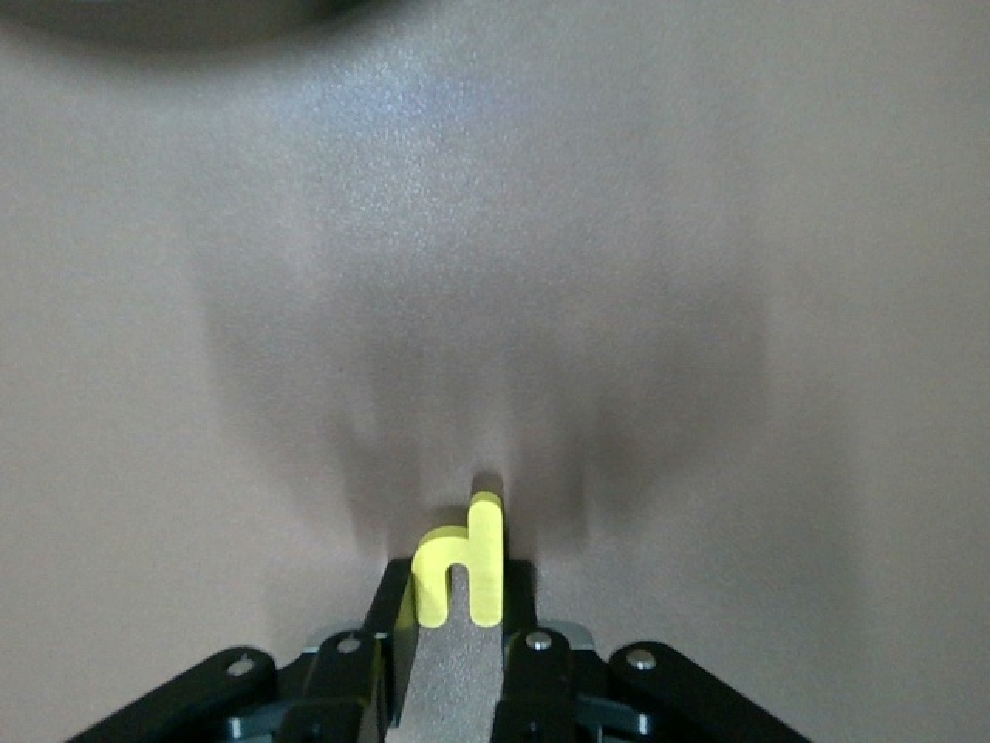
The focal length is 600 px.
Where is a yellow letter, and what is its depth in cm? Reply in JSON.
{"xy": [475, 548], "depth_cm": 14.5}
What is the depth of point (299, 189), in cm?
14.2
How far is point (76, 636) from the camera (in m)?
0.162
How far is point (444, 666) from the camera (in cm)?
16.1
